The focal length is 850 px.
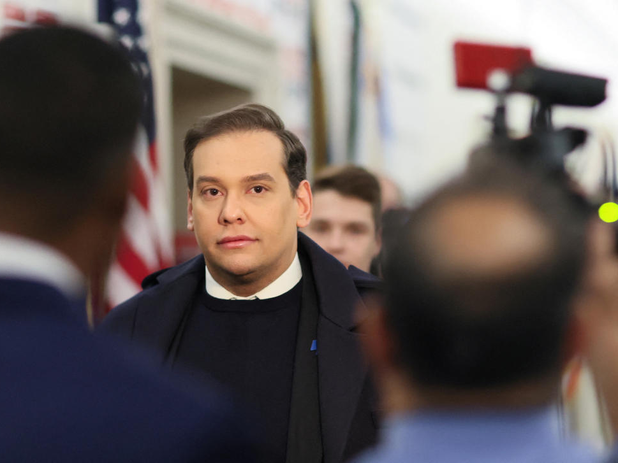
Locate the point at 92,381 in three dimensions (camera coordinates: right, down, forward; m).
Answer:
(-0.22, 0.16, 0.88)

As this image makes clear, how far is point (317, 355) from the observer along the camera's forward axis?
206 cm

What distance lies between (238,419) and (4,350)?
10.3 inches

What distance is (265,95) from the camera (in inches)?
218

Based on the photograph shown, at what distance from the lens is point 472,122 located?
8.31 meters

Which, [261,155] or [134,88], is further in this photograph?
[261,155]

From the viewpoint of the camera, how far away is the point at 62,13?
3.71 metres

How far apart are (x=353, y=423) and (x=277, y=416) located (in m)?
0.18

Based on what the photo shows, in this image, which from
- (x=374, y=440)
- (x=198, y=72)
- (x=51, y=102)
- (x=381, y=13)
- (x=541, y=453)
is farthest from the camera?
(x=381, y=13)

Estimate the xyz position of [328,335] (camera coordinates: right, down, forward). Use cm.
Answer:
(5, 25, 207)

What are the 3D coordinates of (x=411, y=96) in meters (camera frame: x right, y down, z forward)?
(0.93, -1.22, 7.73)

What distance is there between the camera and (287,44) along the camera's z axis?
5.71 metres

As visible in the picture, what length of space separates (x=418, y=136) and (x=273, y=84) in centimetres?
258

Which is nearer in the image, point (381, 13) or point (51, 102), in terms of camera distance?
point (51, 102)

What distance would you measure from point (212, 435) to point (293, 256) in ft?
4.62

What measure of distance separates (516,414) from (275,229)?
4.81 ft

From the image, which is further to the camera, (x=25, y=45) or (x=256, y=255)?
(x=256, y=255)

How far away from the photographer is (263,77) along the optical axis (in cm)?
552

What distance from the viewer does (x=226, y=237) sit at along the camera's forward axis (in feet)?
7.11

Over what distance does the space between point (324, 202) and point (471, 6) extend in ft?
17.8

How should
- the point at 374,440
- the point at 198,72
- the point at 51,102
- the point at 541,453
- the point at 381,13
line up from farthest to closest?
1. the point at 381,13
2. the point at 198,72
3. the point at 374,440
4. the point at 51,102
5. the point at 541,453

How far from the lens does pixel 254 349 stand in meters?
2.15

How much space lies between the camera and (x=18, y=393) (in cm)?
85
